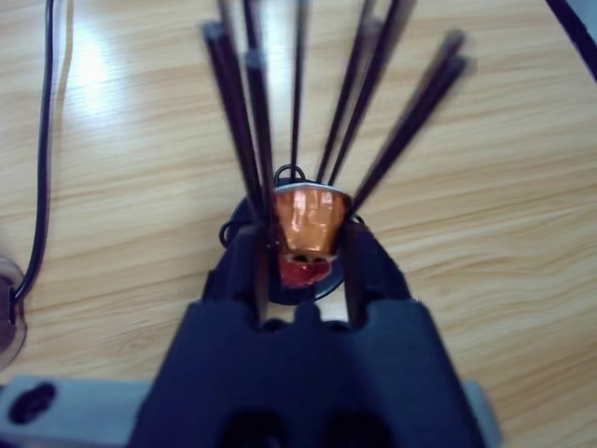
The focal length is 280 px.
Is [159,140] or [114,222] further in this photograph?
[159,140]

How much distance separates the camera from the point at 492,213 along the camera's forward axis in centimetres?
26.0

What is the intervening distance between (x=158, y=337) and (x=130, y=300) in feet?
0.123

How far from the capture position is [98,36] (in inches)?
10.95

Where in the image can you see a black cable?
(42, 150)

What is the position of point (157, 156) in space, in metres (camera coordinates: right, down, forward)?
(-0.135, -0.073, 0.250)

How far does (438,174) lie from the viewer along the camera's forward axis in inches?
10.48

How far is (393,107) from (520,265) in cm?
19.3

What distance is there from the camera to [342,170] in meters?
0.261

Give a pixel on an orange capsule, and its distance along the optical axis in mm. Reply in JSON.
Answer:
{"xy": [308, 215], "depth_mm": 103}

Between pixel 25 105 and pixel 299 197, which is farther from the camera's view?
pixel 25 105

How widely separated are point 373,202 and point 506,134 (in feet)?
0.542

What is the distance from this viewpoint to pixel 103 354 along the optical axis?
0.681ft

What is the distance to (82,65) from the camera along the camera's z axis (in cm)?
26.8

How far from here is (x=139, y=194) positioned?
24.0 cm

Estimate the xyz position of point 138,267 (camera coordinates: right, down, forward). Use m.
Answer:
(-0.137, 0.024, 0.225)

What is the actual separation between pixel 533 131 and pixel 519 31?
145 mm

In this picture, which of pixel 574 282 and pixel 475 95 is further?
pixel 475 95

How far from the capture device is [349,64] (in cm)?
29.1
